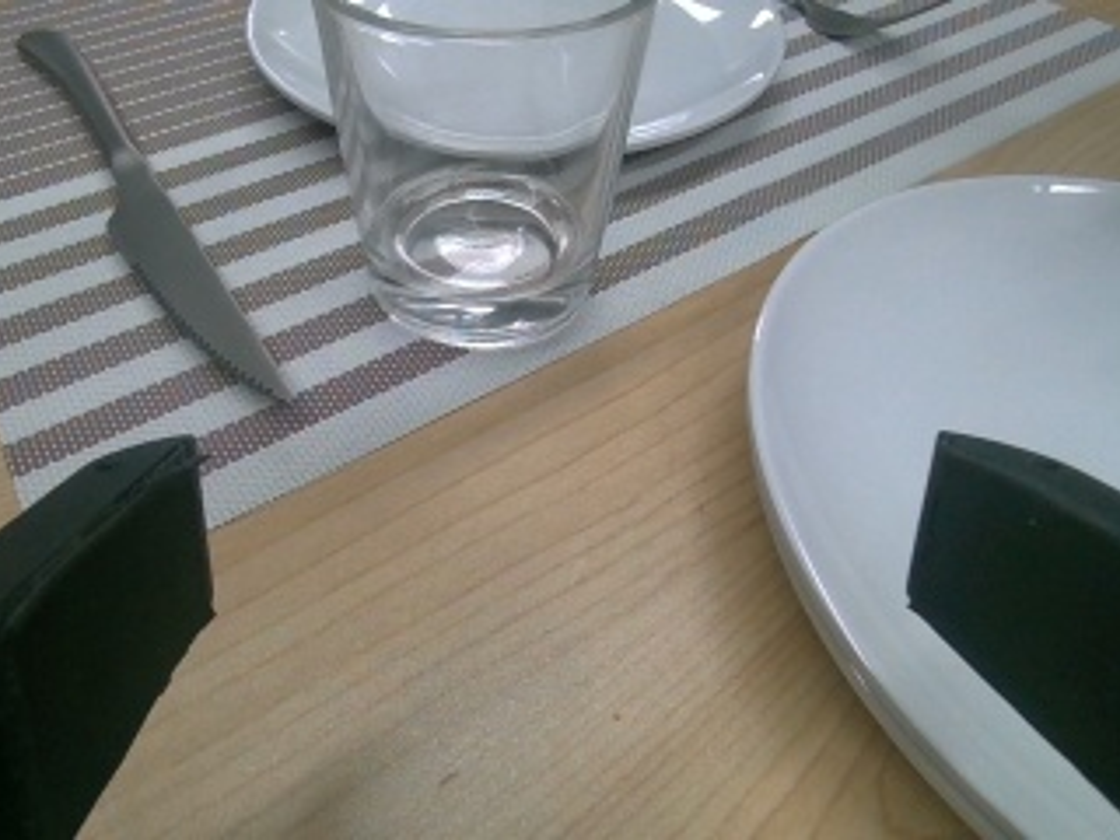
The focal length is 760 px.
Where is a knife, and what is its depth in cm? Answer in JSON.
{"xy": [152, 236], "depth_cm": 22.0}
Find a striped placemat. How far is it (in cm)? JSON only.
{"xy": [876, 113], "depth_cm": 27.8}
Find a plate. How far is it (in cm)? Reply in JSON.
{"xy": [992, 309], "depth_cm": 20.5}
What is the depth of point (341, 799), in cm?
13.3
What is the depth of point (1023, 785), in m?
0.114
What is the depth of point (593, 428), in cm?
18.5
